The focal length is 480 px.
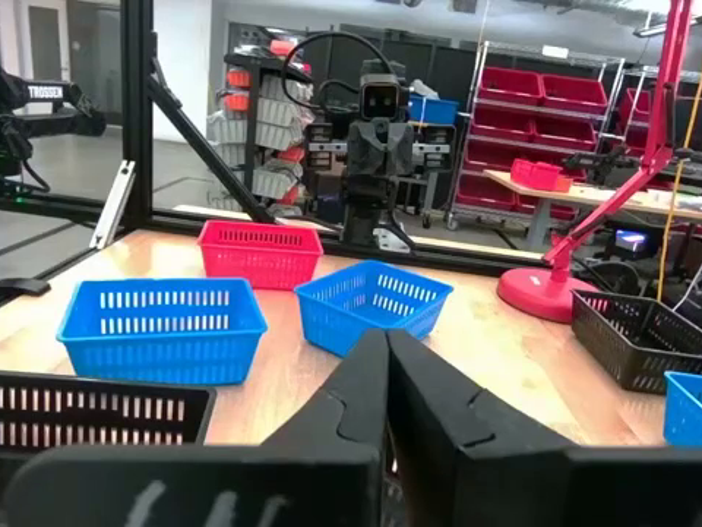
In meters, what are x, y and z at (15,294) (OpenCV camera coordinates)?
(-0.353, 0.033, 0.486)

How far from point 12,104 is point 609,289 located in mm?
956

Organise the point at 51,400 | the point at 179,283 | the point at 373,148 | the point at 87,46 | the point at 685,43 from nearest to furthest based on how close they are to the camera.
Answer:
the point at 51,400 → the point at 179,283 → the point at 373,148 → the point at 685,43 → the point at 87,46

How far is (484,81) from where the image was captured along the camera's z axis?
12.558 feet

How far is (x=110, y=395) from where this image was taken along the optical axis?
0.947 ft

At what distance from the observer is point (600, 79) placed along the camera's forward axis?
152.30 inches

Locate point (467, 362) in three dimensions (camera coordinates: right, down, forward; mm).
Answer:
(119, 101, 490)

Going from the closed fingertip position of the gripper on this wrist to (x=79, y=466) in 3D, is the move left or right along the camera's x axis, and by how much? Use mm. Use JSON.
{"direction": "left", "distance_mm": 27}

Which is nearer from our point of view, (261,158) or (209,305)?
(209,305)

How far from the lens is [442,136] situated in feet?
1.938

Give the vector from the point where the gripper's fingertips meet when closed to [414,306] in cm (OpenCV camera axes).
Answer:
(6.5, 3.0, 43.9)

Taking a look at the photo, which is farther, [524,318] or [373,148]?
[524,318]

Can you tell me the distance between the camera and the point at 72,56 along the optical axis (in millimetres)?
4694

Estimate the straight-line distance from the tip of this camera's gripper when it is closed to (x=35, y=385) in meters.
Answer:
0.270

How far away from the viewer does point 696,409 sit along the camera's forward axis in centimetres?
36.1

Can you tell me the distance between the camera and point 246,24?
4.202 metres

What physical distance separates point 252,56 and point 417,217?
92.95 inches

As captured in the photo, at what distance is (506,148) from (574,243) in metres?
3.508

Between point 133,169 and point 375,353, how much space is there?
723 millimetres

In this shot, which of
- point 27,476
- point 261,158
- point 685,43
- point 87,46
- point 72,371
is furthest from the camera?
point 87,46

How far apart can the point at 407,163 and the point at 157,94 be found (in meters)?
0.385

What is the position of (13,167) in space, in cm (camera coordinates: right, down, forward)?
(-53.5, -15.2, 73.4)

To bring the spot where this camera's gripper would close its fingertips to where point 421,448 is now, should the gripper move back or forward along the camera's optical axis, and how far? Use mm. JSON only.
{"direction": "back", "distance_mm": 34}

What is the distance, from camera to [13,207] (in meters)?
0.735

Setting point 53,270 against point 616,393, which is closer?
point 616,393

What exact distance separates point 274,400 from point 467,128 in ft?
12.661

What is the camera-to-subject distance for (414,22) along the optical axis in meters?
4.077
